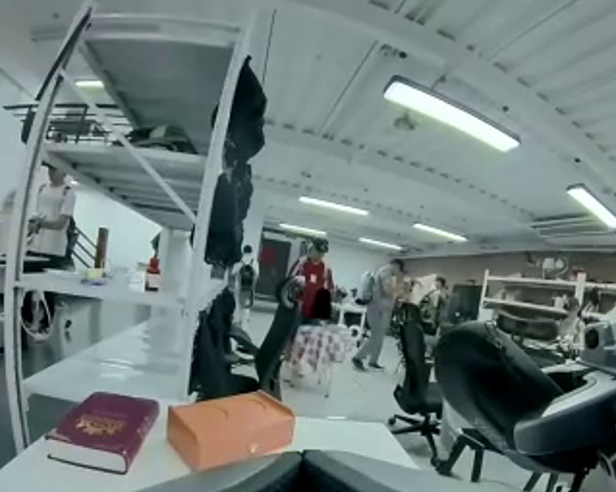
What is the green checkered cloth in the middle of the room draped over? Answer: The checkered cloth is red and white rather than green, and it is draped over a table.
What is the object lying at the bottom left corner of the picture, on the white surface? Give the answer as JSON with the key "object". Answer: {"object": "book"}
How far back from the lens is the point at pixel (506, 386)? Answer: Depth: 0.16 m.
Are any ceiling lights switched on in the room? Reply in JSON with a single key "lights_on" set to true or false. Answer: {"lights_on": true}
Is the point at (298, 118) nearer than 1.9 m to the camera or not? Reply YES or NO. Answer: NO
